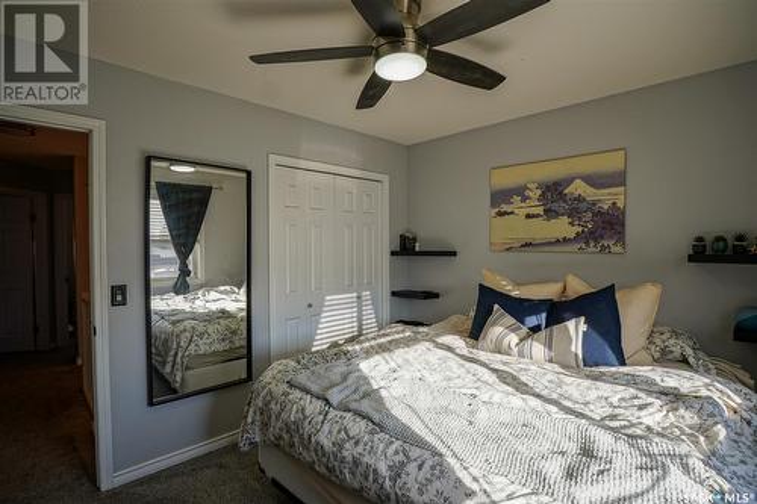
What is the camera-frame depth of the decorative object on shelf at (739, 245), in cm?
221.3
